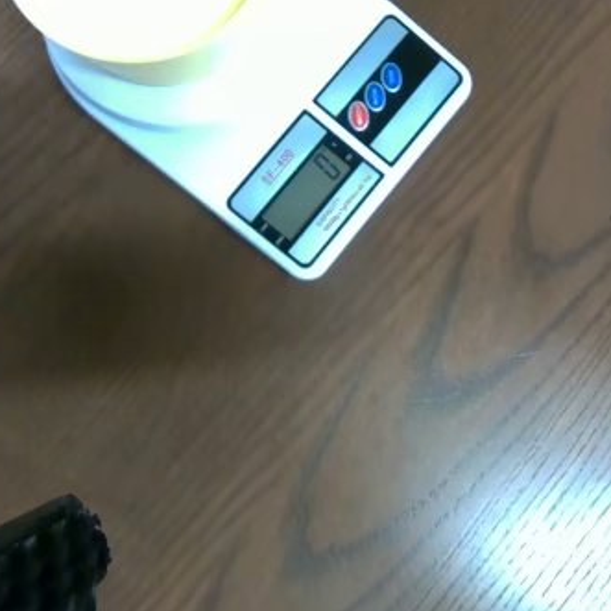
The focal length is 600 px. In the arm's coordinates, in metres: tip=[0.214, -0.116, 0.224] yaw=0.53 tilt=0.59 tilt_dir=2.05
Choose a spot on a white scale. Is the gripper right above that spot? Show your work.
White scale: at (311, 109)
Going straight down, the gripper lands at: (374, 449)
Offset right in the image ≈ -0.037 m
Offset up in the image ≈ 0.182 m
Image right, in the arm's axes = (cos(yaw), sin(yaw)) = (cos(0.53), sin(0.53)) = (0.863, 0.506)
Image up, in the arm's axes = (-sin(yaw), cos(yaw)) = (-0.506, 0.863)
Move = offset right × image right + offset up × image up = -0.037 × (0.863, 0.506) + 0.182 × (-0.506, 0.863) = (-0.124, 0.138) m
Goal = tip + move = (0.214, -0.116) + (-0.124, 0.138) = (0.090, 0.022) m
Distance to move = √((-0.124)² + 0.138²) = 0.186 m
Lined up (within 0.02 m)? 0.186 ≥ 0.02, so no
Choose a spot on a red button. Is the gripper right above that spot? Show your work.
Red button: at (357, 115)
Going straight down, the gripper lands at: (374, 449)
Offset right in the image ≈ -0.013 m
Offset up in the image ≈ 0.180 m
Image right, in the arm's axes = (cos(yaw), sin(yaw)) = (cos(0.53), sin(0.53)) = (0.863, 0.506)
Image up, in the arm's axes = (-sin(yaw), cos(yaw)) = (-0.506, 0.863)
Move = offset right × image right + offset up × image up = -0.013 × (0.863, 0.506) + 0.180 × (-0.506, 0.863) = (-0.102, 0.149) m
Goal = tip + move = (0.214, -0.116) + (-0.102, 0.149) = (0.112, 0.033) m
Distance to move = √((-0.102)² + 0.149²) = 0.181 m
Lined up (within 0.02 m)? 0.181 ≥ 0.02, so no
